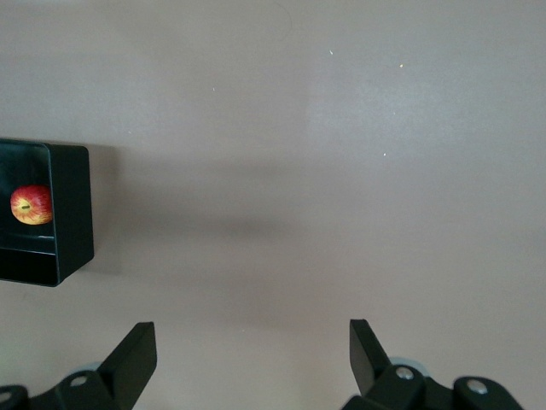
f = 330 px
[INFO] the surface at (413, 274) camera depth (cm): 56.3
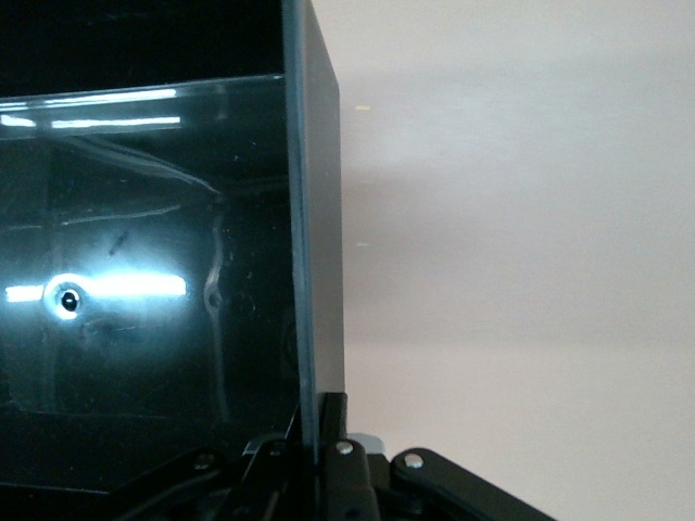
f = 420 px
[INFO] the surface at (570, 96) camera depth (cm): 38.8
